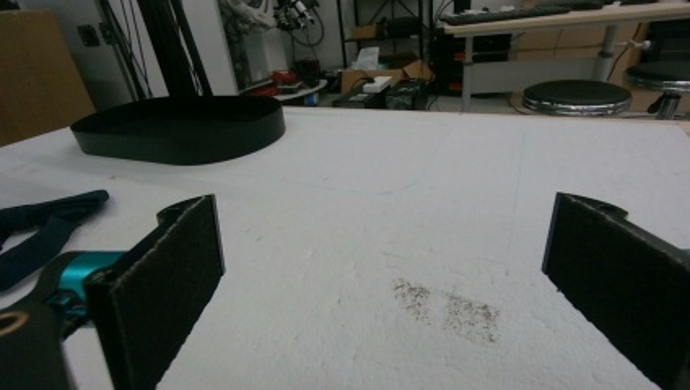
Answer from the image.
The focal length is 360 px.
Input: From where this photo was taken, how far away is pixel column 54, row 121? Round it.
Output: 149cm
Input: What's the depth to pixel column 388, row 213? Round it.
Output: 24cm
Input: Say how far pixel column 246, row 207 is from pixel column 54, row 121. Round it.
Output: 172cm
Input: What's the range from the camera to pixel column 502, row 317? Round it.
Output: 16cm
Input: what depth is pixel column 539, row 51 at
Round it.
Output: 212cm
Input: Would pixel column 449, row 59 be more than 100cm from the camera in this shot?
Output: Yes
